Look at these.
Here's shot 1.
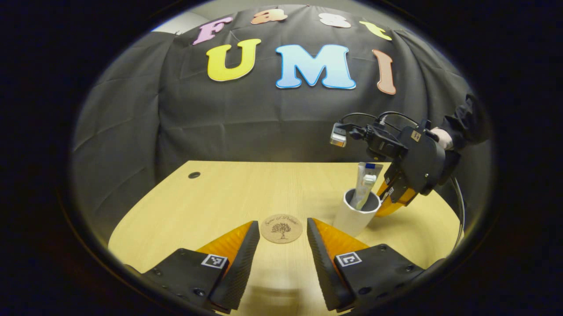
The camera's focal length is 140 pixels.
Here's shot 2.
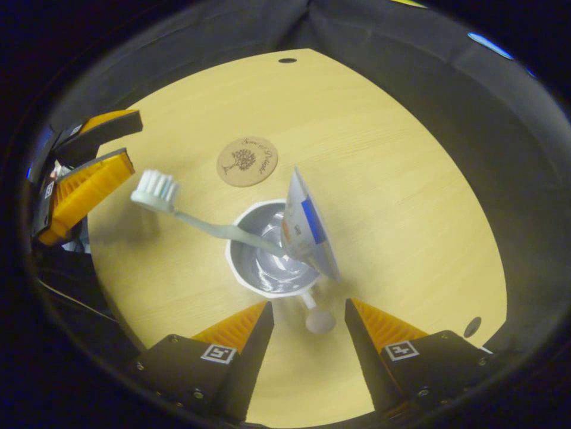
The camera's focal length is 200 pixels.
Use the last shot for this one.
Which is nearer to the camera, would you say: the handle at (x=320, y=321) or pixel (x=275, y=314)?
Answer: handle at (x=320, y=321)
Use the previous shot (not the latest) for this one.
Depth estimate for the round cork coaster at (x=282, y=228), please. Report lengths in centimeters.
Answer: 31
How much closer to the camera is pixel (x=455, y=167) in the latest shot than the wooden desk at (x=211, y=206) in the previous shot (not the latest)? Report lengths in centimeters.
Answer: 13
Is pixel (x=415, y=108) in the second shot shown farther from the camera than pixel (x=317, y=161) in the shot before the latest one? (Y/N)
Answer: N
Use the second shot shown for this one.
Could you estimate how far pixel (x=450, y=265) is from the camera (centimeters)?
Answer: 19
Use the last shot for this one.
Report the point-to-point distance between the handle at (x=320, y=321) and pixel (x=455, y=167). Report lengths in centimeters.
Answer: 38
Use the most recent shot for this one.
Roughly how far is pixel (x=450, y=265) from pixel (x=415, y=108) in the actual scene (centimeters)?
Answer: 38
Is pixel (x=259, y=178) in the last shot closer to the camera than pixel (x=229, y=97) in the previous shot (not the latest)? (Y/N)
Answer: Y
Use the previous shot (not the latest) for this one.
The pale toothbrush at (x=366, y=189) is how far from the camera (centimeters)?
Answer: 22
